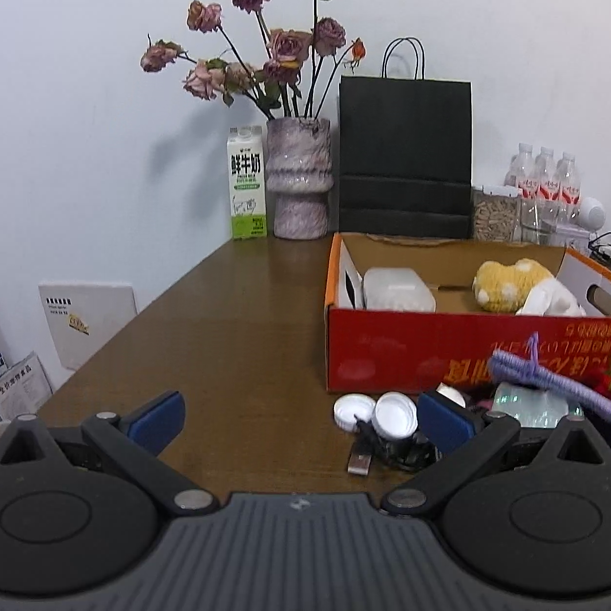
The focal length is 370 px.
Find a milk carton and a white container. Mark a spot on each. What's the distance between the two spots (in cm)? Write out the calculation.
Milk carton: pixel (248, 184), depth ≈ 70.6 cm
White container: pixel (397, 289), depth ≈ 34.9 cm
Offset in the image plane ≈ 30.2 cm
Depth offset = 70.6 - 34.9 = 35.7 cm
Distance = √(offset in the image plane² + depth offset²) = √(30.2² + 35.7²) = 46.8 cm
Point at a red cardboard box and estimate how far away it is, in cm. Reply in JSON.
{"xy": [475, 352], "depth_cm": 23.7}
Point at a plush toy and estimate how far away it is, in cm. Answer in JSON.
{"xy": [519, 289], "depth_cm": 35.5}
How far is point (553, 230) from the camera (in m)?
0.597
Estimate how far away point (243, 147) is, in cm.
67.7
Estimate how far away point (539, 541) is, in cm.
4.0
